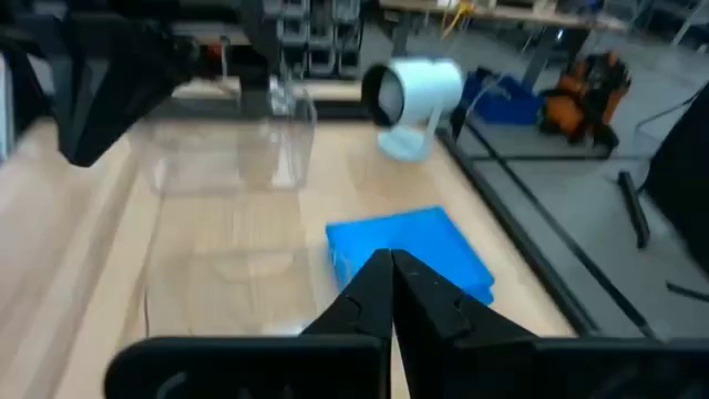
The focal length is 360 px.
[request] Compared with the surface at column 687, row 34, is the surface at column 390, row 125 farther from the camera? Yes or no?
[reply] No
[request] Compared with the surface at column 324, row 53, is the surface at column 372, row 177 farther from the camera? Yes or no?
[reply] No
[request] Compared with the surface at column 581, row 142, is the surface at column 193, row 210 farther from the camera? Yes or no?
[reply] No
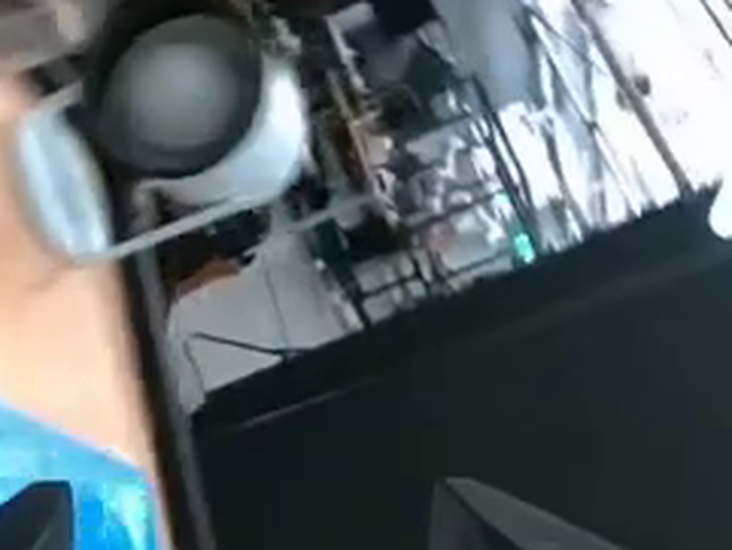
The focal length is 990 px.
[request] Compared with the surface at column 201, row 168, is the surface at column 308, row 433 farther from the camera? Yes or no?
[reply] Yes
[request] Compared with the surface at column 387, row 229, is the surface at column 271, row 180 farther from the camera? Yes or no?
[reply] No
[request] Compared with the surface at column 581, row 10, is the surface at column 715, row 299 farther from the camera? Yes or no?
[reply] No
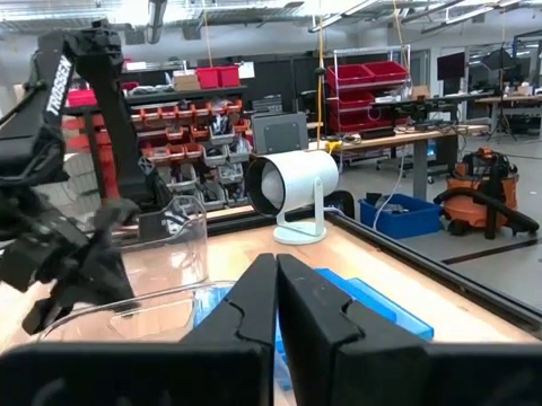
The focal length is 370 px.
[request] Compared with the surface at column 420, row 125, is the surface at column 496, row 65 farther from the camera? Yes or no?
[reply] Yes
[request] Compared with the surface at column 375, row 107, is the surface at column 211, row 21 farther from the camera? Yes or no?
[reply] Yes
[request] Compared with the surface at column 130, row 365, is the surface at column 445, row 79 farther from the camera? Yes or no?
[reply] Yes
